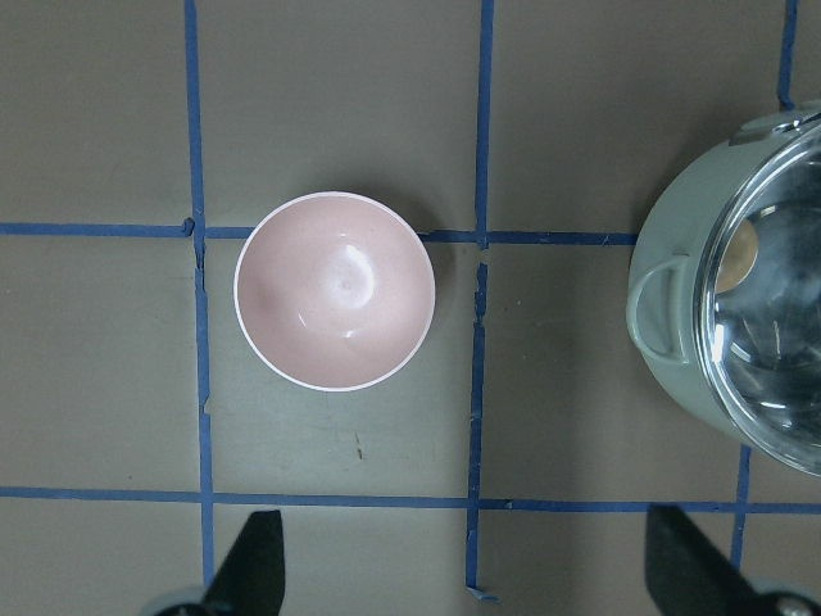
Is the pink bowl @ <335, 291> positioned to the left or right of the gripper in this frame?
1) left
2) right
1
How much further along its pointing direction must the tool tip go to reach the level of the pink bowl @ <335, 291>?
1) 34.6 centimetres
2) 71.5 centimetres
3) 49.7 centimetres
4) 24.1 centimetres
1
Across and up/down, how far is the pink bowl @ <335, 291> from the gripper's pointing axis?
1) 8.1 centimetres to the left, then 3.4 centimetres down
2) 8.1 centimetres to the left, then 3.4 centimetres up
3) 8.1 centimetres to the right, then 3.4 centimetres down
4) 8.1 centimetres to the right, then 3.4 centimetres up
2
